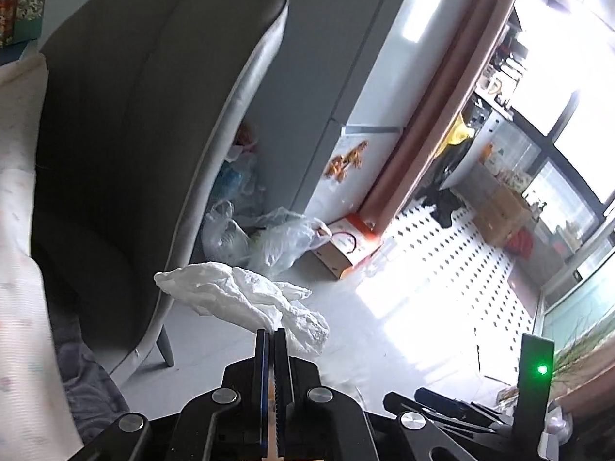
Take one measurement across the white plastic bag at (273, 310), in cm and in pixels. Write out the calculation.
Real size ≈ 7.4 cm
Edges: (177, 268), (328, 334)
Size in the image = sqrt((328 - 177)^2 + (334 - 268)^2) = 165 px
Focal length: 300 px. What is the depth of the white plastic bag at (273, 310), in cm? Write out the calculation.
Distance from the camera = focal length * real size / size in the image = 300 * 7.4 / 165 = 13.5 cm
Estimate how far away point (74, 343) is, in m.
0.26
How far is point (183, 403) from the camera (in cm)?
74.7
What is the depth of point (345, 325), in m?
1.07
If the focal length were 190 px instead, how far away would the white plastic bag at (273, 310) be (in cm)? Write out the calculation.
Distance from the camera = focal length * real size / size in the image = 190 * 7.4 / 165 = 8.5 cm
